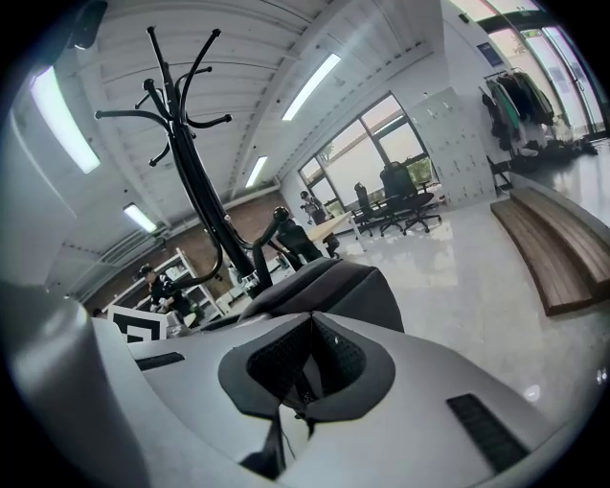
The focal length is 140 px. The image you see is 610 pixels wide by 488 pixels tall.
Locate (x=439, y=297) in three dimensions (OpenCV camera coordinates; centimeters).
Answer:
(108.2, 43.9, 86.7)

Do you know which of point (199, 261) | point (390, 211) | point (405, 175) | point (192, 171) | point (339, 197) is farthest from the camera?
point (339, 197)

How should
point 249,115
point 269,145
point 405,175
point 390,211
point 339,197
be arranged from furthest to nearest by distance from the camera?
point 339,197 > point 269,145 > point 390,211 > point 405,175 > point 249,115

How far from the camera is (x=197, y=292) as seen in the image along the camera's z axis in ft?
9.697

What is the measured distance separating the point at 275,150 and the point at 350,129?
6.279ft

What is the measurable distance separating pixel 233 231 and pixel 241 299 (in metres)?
3.959

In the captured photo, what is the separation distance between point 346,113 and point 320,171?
69.98 inches

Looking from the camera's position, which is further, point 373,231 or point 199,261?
point 199,261

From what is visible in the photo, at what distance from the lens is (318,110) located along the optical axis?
7.825 feet

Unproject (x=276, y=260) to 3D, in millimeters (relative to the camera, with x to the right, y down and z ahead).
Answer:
(-927, 526, 4603)

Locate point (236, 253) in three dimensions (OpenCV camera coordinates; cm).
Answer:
(-12.8, 1.8, 25.5)

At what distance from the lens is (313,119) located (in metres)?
2.649

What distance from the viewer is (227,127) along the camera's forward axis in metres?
1.737

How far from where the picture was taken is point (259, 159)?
2.591 meters

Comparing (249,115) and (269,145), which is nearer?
(249,115)

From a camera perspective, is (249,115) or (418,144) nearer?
(249,115)

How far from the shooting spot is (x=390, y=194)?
228.5cm

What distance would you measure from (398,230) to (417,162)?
1540 millimetres

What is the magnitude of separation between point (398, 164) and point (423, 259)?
5.482 ft

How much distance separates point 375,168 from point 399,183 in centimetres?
116.6

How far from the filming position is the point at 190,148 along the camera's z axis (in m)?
0.212

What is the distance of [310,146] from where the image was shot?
3560mm

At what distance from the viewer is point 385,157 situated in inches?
106.00
